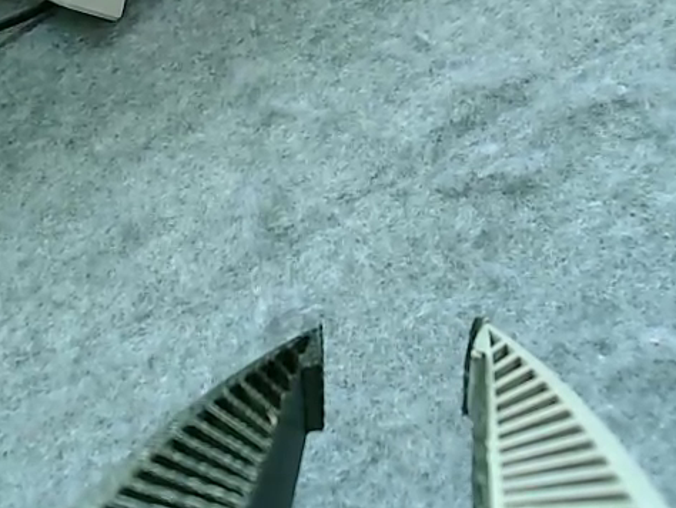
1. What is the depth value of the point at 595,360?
6.5 inches
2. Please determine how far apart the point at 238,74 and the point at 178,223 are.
2.6 inches
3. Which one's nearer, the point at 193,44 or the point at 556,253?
the point at 556,253
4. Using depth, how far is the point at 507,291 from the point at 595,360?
1.2 inches
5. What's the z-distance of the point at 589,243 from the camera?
7.1 inches
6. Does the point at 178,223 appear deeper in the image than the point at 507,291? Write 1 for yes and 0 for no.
1
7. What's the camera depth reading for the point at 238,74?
9.7 inches
